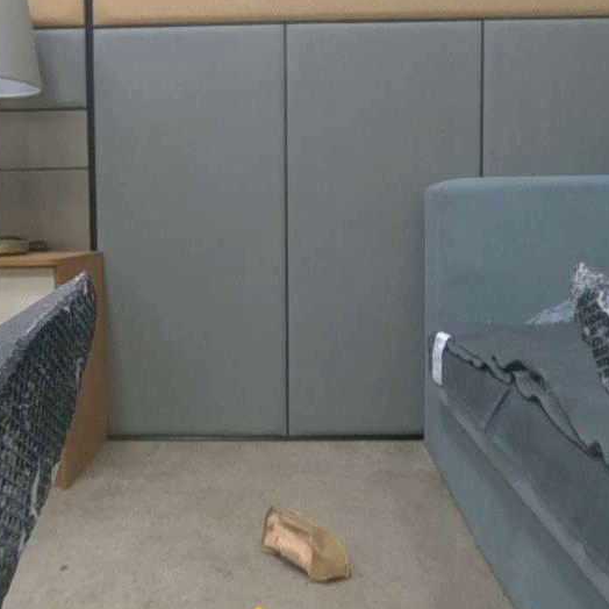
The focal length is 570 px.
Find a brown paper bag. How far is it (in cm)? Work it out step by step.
Location: (305, 544)
Opposite edges: (264, 519), (349, 574)
Span in the image = √((349 − 264)² + (574 − 519)²) = 101 px
True span ≈ 16.9 cm
Distance = focal length × true span / span in the image = 570 × 16.9 / 101 = 95.4 cm
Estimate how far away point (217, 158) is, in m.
1.469
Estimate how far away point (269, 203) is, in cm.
147.2
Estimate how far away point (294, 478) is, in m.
1.281
